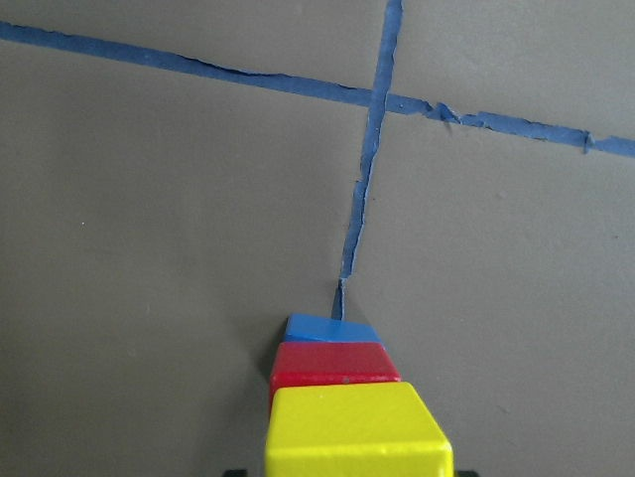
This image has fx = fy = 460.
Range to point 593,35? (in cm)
27.0 centimeters

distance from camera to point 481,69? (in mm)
269 millimeters

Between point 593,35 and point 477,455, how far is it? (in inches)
10.2 inches

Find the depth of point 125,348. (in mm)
269 millimeters

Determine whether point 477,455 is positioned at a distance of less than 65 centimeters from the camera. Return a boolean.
true

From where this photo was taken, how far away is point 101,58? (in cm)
26.3 centimeters

